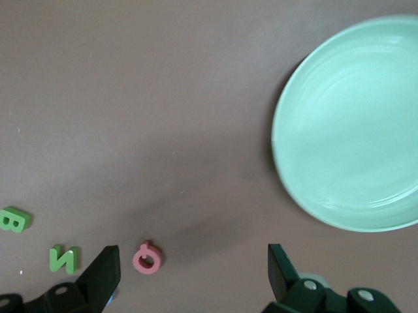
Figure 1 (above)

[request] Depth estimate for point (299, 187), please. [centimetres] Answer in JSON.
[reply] {"result_cm": 25.4}
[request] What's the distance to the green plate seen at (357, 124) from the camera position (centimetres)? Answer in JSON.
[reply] {"result_cm": 25.4}
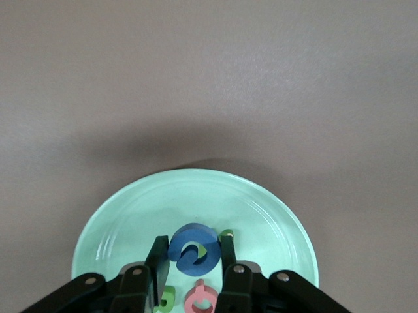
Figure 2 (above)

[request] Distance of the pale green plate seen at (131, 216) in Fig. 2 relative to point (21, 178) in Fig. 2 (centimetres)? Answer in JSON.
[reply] {"result_cm": 10.0}
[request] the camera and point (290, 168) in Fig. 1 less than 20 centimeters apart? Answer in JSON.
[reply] {"result": false}
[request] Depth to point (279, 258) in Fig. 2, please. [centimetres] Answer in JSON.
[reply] {"result_cm": 21.7}
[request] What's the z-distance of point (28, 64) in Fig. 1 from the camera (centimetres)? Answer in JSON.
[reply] {"result_cm": 26.5}
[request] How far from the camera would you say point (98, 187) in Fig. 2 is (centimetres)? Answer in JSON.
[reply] {"result_cm": 21.4}
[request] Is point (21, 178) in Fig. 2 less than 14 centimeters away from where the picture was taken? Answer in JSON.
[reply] {"result": false}
